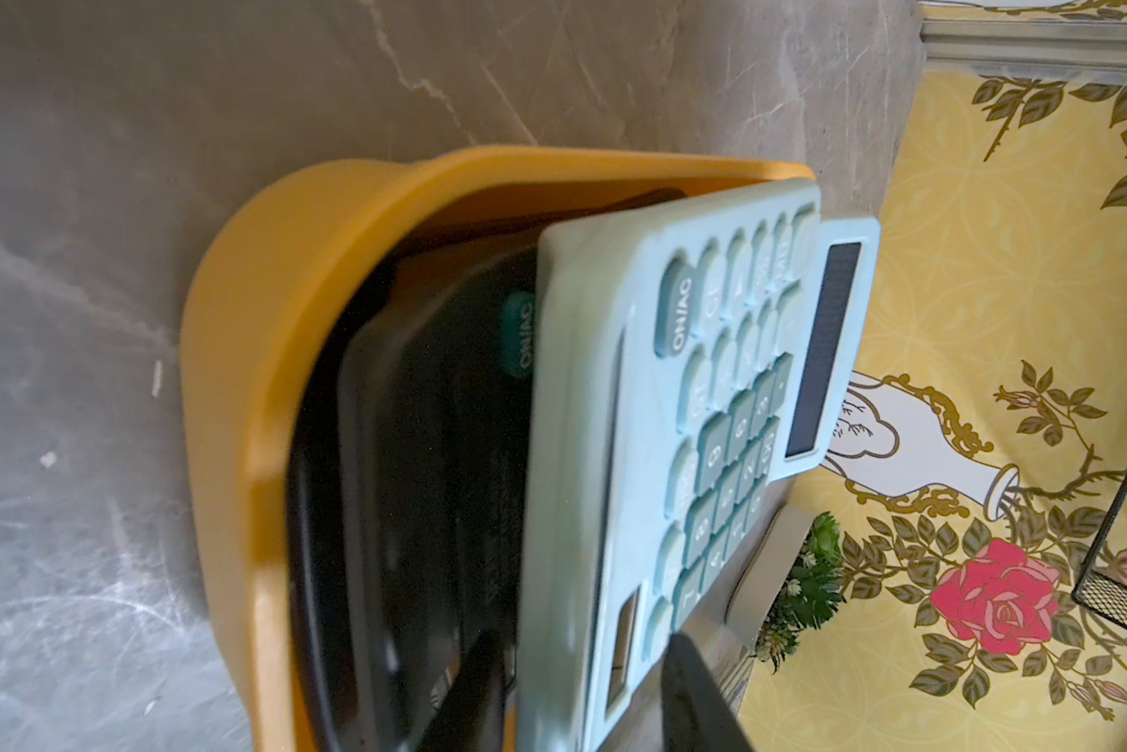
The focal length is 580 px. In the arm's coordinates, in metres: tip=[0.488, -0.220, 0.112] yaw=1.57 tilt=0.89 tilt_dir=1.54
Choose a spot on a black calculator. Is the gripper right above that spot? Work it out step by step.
Black calculator: at (443, 463)
Going straight down, the gripper lands at: (577, 665)
Gap right in the image ≈ -0.001 m
Gap up in the image ≈ 0.026 m
Image right, in the arm's axes = (cos(yaw), sin(yaw)) = (cos(1.57), sin(1.57)) = (0.001, 1.000)
Image up, in the arm's axes = (-sin(yaw), cos(yaw)) = (-1.000, 0.001)
Move = gap right × image right + gap up × image up = -0.001 × (0.001, 1.000) + 0.026 × (-1.000, 0.001) = (-0.026, -0.001) m
New position = tip + move = (0.488, -0.220) + (-0.026, -0.001) = (0.462, -0.221) m
Distance to move = √((-0.026)² + (-0.001)²) = 0.026 m
Lined up (within 0.02 m)? 0.026 ≥ 0.02, so no
